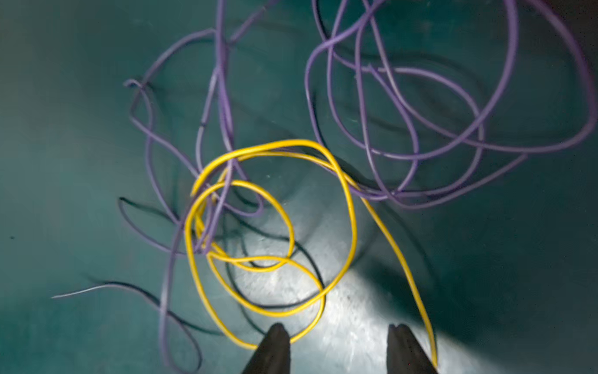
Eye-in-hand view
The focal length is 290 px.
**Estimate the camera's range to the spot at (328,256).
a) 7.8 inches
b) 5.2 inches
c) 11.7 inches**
b

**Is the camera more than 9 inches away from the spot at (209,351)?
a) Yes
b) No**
b

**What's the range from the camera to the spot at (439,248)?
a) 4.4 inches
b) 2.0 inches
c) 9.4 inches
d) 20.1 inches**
a

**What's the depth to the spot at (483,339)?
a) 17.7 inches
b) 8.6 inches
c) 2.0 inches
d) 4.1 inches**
d

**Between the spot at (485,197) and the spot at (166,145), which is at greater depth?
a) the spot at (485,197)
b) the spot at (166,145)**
b

